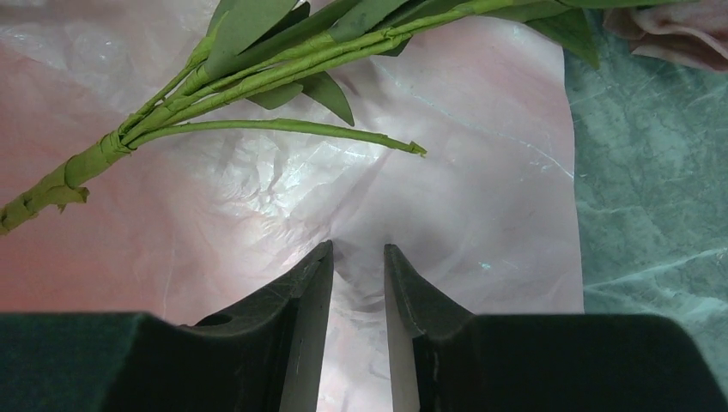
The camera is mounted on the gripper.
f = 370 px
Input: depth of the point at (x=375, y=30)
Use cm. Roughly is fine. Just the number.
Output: 10
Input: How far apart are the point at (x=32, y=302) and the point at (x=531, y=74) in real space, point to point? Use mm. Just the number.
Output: 218
